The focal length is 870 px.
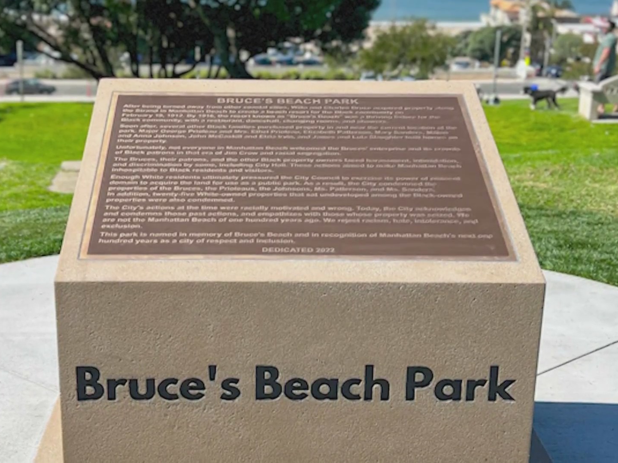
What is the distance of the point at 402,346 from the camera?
13.1ft

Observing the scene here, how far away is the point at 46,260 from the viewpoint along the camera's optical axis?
8117 millimetres

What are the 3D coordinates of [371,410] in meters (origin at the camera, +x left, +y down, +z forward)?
(-0.29, 0.84, 4.07)

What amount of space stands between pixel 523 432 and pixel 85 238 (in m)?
2.25

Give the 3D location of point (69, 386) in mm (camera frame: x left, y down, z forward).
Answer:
(1100, 710, 3948)

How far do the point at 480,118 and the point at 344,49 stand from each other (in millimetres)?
29510

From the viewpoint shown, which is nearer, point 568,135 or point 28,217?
point 28,217

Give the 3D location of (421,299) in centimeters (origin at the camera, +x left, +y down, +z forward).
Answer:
(-51, 31, 393)

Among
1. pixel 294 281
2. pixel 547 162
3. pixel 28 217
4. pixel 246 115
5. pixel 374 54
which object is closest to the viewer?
pixel 294 281

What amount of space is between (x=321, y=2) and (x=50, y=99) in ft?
64.0

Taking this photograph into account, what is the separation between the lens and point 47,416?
498 centimetres

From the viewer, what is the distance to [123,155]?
4434 millimetres

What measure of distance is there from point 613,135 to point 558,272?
10.5 meters

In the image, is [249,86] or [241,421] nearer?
[241,421]

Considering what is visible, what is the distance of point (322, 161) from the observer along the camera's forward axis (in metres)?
4.47

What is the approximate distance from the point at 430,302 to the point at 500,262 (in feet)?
1.28

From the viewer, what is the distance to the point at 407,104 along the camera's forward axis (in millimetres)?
4858

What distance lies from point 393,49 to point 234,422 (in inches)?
1697

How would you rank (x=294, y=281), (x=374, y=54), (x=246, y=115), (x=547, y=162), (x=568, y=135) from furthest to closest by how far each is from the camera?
(x=374, y=54) > (x=568, y=135) > (x=547, y=162) > (x=246, y=115) > (x=294, y=281)

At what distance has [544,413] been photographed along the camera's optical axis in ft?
17.1

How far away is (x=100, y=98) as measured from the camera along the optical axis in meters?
4.76

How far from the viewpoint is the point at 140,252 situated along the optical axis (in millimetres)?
3979

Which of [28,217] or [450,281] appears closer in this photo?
[450,281]
